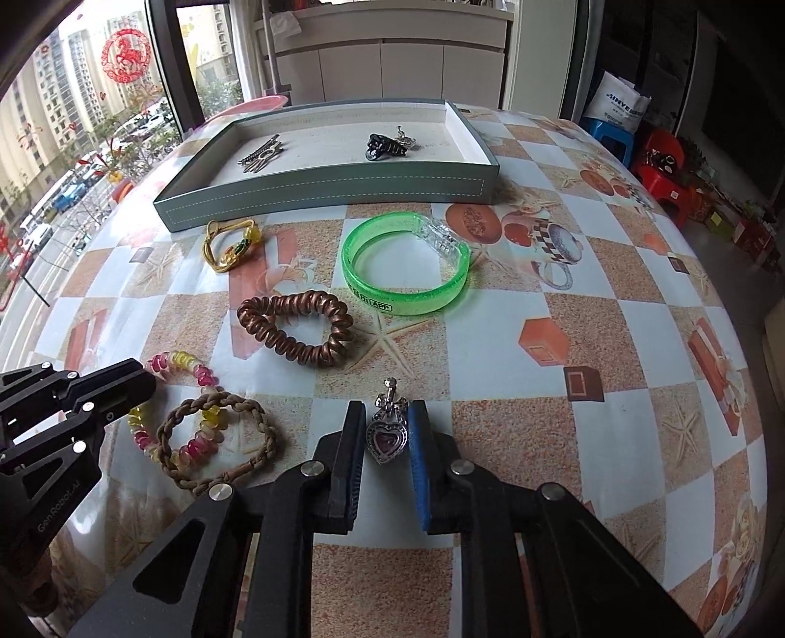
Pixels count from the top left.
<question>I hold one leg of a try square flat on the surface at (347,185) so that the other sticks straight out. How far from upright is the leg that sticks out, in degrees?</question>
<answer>88</answer>
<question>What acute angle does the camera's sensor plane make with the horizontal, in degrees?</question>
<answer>35</answer>
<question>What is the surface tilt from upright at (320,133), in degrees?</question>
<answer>88</answer>
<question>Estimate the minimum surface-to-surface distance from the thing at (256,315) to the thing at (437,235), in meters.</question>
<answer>0.011</answer>
